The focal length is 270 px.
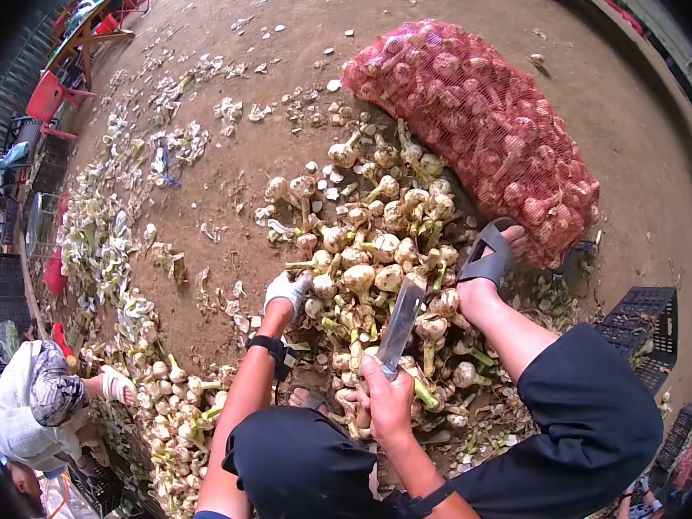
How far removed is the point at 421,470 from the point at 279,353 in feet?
0.987

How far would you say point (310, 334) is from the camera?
62.7cm

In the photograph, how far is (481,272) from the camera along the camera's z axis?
1.674ft

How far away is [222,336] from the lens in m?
0.668

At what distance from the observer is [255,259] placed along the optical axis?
668 millimetres

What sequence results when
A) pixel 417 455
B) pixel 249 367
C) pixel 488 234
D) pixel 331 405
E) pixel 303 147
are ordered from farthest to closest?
1. pixel 303 147
2. pixel 331 405
3. pixel 488 234
4. pixel 249 367
5. pixel 417 455

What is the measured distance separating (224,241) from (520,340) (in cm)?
71.4

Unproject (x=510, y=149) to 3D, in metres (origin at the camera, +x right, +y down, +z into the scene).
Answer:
(0.331, -0.227, 0.431)

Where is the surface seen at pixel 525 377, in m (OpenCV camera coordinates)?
(0.253, 0.165, 0.286)

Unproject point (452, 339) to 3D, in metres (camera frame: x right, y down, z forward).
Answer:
(0.244, 0.181, 0.556)

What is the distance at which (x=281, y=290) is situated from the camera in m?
0.535

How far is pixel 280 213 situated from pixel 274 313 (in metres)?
0.289

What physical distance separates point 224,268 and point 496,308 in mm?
661

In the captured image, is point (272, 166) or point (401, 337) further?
point (272, 166)

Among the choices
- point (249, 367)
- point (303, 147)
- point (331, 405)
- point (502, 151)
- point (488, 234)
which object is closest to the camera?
point (249, 367)

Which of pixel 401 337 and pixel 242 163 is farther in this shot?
pixel 242 163

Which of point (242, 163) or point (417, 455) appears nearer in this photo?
point (417, 455)

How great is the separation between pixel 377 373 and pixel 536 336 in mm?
244

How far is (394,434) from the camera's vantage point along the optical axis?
28.8 cm

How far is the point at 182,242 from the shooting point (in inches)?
27.55

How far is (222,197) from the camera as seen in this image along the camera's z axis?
2.274ft

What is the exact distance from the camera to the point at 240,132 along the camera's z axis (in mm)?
703

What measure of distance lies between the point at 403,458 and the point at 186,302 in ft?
2.312
